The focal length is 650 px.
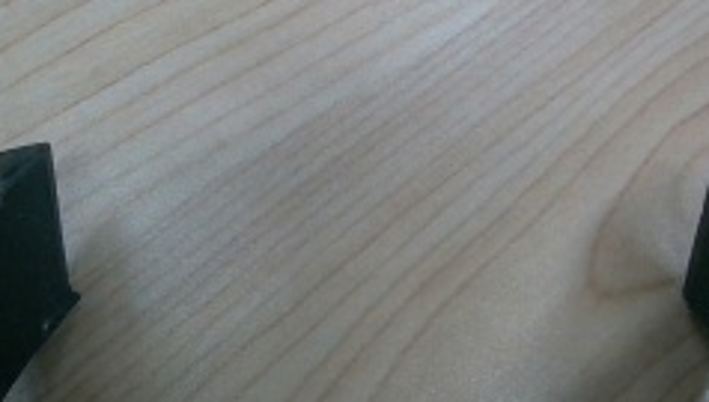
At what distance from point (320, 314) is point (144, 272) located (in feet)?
0.09

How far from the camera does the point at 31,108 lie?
0.11m

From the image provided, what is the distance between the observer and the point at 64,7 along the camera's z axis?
4.52 inches

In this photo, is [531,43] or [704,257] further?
[531,43]

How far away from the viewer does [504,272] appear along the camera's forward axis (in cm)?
10.2

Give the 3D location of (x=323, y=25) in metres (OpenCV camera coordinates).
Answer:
(-0.006, -0.032, 0.116)

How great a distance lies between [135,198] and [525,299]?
2.48 inches

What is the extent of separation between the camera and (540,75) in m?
0.12

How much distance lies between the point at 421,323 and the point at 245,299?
0.03 metres

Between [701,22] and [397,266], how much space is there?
0.243 feet

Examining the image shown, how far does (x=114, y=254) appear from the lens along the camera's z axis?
0.10m

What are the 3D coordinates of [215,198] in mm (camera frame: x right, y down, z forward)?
(-22, -1, 104)

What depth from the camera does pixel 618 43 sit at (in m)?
0.12

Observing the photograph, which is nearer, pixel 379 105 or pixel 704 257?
pixel 704 257

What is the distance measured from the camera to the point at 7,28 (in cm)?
11.3

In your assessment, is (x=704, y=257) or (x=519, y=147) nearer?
(x=704, y=257)

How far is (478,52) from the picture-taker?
0.12 metres

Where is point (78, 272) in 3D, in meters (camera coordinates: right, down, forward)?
(-0.043, 0.011, 0.098)

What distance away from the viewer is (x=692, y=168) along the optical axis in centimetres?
11.0

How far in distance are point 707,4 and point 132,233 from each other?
0.366ft
